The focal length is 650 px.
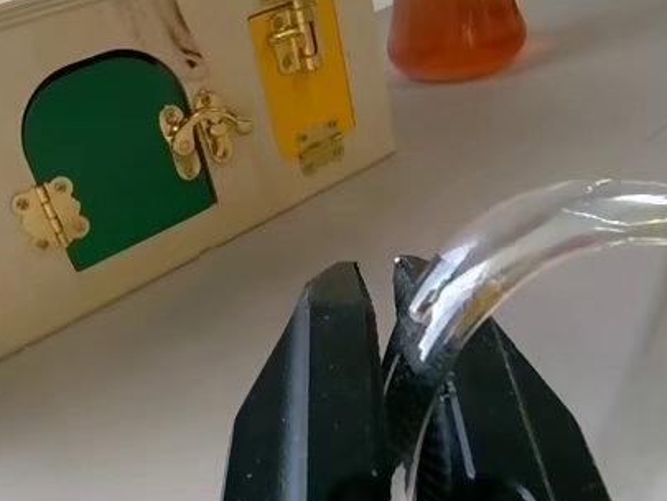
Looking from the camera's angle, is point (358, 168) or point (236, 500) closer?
point (236, 500)

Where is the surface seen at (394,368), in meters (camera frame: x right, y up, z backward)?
(0.007, -0.013, -0.074)

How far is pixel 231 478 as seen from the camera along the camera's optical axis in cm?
6.2

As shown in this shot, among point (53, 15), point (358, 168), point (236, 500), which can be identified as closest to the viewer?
point (236, 500)

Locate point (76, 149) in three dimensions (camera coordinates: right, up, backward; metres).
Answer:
(-0.100, 0.039, -0.244)

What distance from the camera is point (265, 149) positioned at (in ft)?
0.996

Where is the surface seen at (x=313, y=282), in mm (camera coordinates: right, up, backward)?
(-3, -4, -83)

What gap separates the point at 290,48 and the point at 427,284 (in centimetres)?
24.2

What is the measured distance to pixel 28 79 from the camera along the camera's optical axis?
224 mm

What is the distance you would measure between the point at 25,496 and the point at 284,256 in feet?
0.457

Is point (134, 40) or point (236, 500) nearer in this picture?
point (236, 500)

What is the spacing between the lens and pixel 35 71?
22.5 centimetres

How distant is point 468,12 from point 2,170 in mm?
314

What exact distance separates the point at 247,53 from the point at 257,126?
1.31 inches

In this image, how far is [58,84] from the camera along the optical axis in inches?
9.13

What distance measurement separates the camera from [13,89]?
0.222m

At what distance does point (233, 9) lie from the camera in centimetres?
26.9

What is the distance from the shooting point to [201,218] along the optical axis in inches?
11.49

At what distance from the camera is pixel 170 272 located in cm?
29.2

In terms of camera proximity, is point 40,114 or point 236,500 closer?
point 236,500

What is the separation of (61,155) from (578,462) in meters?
0.226

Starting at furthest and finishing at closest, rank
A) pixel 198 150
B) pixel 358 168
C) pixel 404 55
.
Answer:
pixel 404 55 > pixel 358 168 > pixel 198 150

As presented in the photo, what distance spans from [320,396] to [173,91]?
0.224 metres
